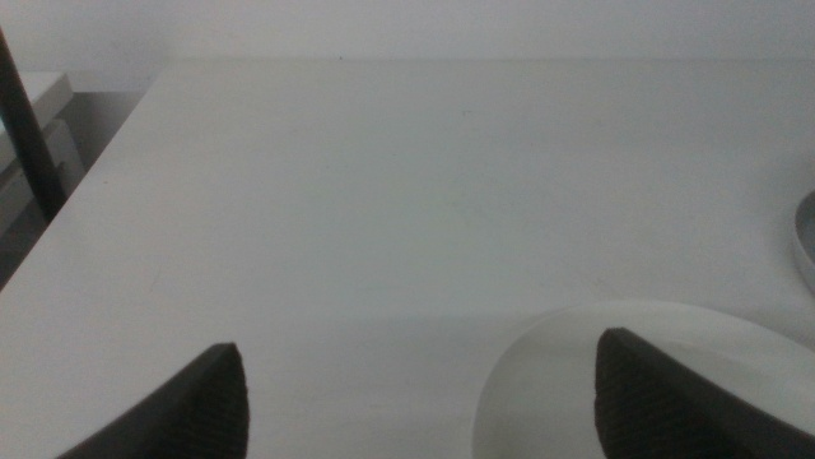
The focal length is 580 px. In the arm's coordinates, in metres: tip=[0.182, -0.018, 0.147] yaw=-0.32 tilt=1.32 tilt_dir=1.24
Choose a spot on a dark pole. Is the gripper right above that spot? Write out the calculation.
Dark pole: pixel (21, 123)
Going straight down, the gripper lands: below the picture
Error right in the picture ~ -0.248 m
Error up in the picture ~ 0.264 m
Picture right, in the arm's axes = (cos(yaw), sin(yaw)) = (cos(-0.32), sin(-0.32)) = (0.949, -0.315)
Picture up, in the arm's axes = (-sin(yaw), cos(yaw)) = (0.315, 0.949)
Move = error right * picture right + error up * picture up = -0.248 * (0.949, -0.315) + 0.264 * (0.315, 0.949) = (-0.152, 0.329) m
Goal = tip + move = (0.182, -0.018) + (-0.152, 0.329) = (0.030, 0.311) m
Length of the move = sqrt((-0.152)**2 + 0.329**2) = 0.362 m
Lined up (within 0.02 m)? 0.362 >= 0.02, so no
